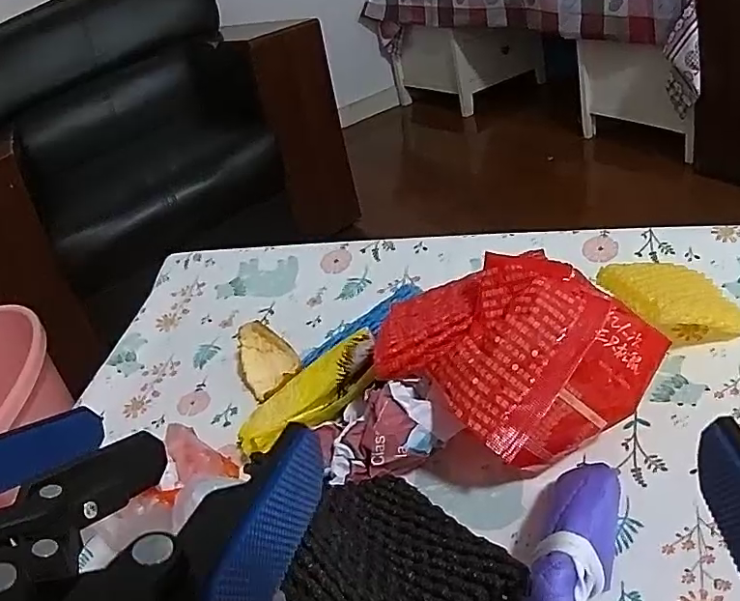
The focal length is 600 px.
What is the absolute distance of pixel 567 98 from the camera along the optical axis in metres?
2.014

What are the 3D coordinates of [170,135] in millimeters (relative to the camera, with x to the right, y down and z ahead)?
(-535, -410, 1450)

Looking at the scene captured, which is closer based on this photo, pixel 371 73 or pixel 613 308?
pixel 613 308

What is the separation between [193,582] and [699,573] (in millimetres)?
202

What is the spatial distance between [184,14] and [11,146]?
0.759m

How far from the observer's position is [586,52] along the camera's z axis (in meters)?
1.517

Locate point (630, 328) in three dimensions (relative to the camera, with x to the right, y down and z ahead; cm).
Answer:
(11.2, 1.3, 24.0)

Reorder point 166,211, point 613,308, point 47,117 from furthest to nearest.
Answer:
point 47,117, point 166,211, point 613,308

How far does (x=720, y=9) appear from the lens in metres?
1.048

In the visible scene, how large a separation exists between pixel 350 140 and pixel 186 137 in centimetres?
84.5

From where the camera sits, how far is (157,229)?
47.12 inches

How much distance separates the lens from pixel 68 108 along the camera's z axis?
1.402 metres

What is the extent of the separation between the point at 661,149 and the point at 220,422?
5.199ft

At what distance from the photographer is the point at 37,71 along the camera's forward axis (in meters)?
1.366

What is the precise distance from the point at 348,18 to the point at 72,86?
1074mm

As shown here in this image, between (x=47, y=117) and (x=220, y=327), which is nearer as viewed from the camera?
(x=220, y=327)

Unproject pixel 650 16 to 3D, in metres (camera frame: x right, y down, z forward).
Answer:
(0.675, -0.722, 1.251)

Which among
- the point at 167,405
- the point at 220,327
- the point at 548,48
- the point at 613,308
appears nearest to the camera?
the point at 613,308

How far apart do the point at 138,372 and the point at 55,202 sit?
42.48 inches

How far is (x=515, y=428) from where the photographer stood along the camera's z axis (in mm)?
225

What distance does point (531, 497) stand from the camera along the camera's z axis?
0.247 m

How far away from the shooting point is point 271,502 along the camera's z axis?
0.099 m

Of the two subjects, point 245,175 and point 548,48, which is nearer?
point 245,175
